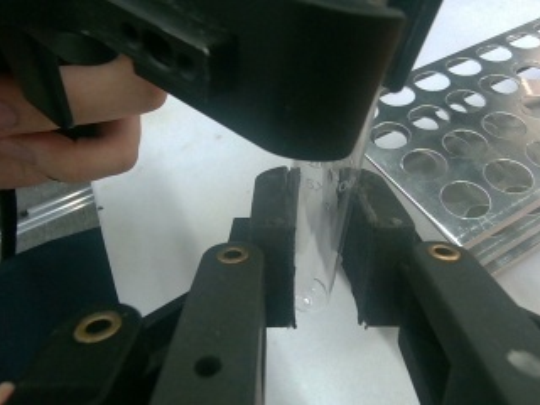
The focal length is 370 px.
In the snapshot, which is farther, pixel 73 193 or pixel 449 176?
pixel 73 193

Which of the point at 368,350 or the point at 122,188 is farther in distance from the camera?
the point at 122,188

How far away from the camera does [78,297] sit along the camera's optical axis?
27.4 centimetres

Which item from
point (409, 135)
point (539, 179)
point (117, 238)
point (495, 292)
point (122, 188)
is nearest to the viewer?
point (495, 292)

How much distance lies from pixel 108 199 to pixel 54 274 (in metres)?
0.08

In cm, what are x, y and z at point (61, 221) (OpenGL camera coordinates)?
(-65.1, -6.1, -118.1)

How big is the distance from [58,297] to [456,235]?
27.2cm

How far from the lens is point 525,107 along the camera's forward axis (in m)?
0.17

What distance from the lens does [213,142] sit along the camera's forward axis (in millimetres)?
301

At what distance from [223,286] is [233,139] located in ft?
0.80

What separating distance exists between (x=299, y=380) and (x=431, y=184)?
11.0 cm

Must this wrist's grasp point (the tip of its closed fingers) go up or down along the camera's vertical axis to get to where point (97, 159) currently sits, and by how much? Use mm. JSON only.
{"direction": "up", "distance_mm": 23}

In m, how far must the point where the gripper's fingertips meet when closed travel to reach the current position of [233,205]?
0.15

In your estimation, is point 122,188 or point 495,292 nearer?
point 495,292

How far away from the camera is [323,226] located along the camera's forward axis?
0.286 ft

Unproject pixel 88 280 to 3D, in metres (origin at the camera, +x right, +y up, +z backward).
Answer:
(-0.136, -0.059, -0.282)

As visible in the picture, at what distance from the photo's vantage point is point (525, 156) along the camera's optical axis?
0.15 meters

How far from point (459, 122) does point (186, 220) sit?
0.17 m

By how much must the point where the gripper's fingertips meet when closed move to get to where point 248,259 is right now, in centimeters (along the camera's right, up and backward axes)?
(-1.9, -0.5, 4.0)

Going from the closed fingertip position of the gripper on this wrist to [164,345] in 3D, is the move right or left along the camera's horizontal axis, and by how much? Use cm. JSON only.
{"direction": "left", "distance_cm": 3.4}

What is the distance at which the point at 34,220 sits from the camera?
119.4cm

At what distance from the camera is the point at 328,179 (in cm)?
7.8

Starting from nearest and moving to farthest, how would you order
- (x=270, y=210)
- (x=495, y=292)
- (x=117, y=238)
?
1. (x=495, y=292)
2. (x=270, y=210)
3. (x=117, y=238)

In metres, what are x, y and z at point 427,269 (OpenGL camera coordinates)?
(0.030, -0.013, -0.067)

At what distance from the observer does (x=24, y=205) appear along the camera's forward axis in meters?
1.22

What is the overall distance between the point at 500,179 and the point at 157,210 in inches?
8.20

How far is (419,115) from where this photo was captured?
0.576 feet
